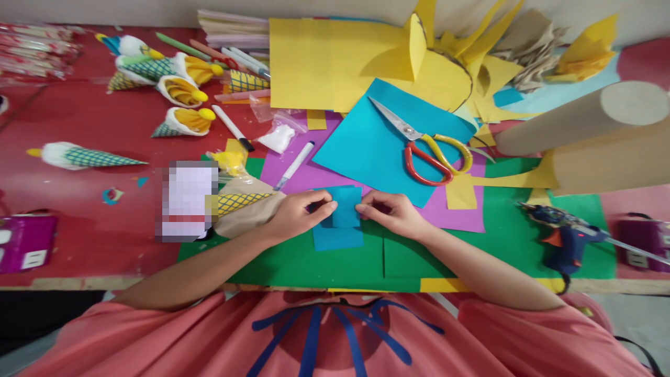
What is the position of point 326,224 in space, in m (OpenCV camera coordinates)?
(-0.018, 0.073, 0.263)

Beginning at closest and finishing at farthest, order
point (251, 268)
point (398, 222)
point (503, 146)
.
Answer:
point (398, 222) < point (251, 268) < point (503, 146)

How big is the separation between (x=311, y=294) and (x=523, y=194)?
415 mm

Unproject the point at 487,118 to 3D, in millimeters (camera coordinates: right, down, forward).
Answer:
(267, -169, 293)

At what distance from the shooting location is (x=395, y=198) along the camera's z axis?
0.691 ft

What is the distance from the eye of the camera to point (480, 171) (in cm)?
28.3

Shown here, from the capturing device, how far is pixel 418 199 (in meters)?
0.27

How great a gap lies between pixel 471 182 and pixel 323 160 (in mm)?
255

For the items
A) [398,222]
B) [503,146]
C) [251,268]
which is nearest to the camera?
[398,222]

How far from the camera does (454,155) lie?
28.4 centimetres

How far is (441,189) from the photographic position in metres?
0.28

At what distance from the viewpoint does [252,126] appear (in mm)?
289

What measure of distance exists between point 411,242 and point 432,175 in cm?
15.0

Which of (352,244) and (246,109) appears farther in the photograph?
(246,109)

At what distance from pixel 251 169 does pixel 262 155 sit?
0.04 meters

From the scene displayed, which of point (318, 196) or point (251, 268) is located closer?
point (318, 196)

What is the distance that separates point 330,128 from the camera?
0.29 meters

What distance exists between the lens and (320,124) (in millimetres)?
290

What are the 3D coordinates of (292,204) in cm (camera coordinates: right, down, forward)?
(-5.6, 2.4, 20.3)

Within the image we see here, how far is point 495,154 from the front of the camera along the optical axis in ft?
0.94

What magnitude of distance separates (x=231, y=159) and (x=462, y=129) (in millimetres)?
388

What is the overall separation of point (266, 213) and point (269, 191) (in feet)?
0.15

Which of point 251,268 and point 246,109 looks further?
point 246,109
